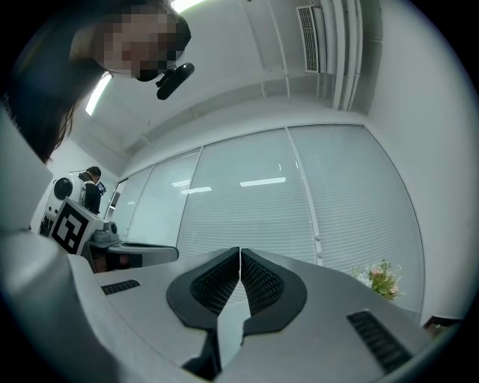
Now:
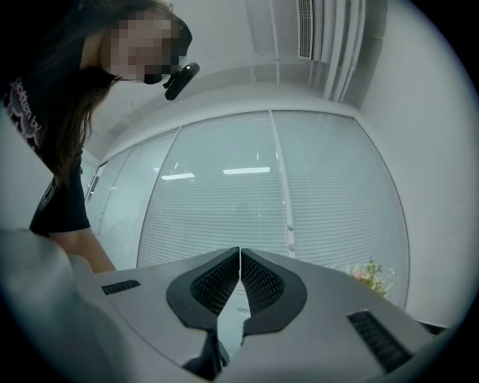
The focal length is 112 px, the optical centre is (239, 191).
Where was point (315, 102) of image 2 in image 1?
[326, 114]
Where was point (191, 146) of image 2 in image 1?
[217, 165]
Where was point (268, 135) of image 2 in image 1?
[288, 153]
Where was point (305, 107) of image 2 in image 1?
[317, 120]
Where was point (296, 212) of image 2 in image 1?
[320, 223]
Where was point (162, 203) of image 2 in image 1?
[194, 220]
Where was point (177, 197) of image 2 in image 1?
[209, 214]
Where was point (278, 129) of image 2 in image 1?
[296, 146]
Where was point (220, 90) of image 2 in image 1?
[233, 107]
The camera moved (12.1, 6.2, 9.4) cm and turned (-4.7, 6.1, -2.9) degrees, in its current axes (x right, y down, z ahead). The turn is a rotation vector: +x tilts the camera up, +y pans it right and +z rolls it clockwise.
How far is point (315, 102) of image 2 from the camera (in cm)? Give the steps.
In image 1: (326, 114)
Lens distortion: too large to triangulate
Depth by eye ≈ 103.4 cm
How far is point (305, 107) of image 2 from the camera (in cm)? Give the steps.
In image 1: (317, 120)
Lens distortion: too large to triangulate
Depth by eye ≈ 100.4 cm
